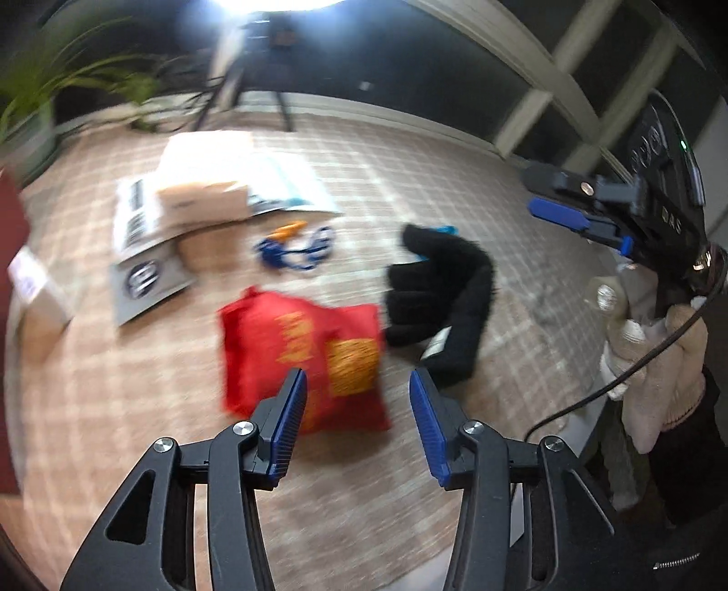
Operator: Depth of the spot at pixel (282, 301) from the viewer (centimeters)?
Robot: Somewhere near 19 cm.
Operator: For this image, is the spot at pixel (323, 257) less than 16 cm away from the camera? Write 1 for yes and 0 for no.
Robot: 0
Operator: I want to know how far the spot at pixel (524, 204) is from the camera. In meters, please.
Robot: Roughly 0.62 m.
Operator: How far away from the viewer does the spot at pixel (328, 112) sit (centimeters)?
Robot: Close to 49 cm.
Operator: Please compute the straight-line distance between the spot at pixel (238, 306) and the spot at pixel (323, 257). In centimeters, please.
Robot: About 12 cm apart.
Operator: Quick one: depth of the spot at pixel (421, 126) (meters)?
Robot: I'd say 0.63 m.
